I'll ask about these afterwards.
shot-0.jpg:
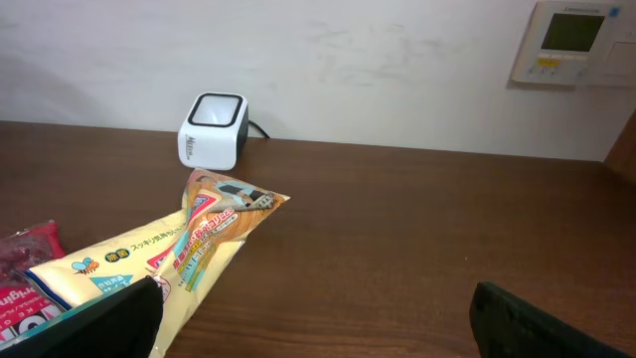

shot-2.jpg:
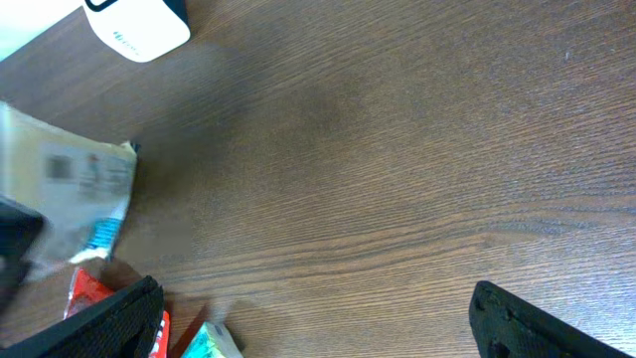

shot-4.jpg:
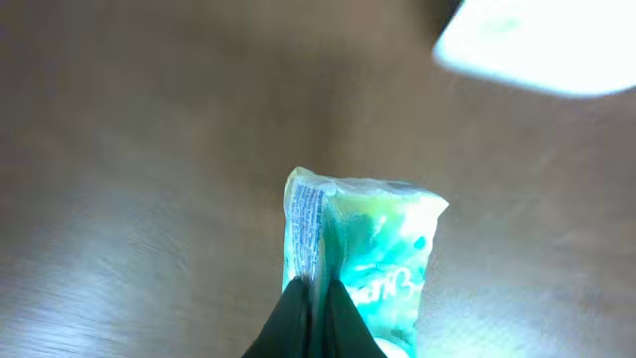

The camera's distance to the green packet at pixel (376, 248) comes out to 10.4 cm.
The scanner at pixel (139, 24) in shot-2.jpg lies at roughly 32.4 cm from the camera.
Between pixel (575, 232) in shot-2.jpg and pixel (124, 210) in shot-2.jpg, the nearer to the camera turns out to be pixel (575, 232) in shot-2.jpg.
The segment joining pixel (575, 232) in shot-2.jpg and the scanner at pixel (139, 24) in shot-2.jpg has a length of 41.4 cm.
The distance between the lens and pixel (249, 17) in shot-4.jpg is 17.6 cm.
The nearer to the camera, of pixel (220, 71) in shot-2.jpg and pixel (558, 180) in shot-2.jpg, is pixel (558, 180) in shot-2.jpg.
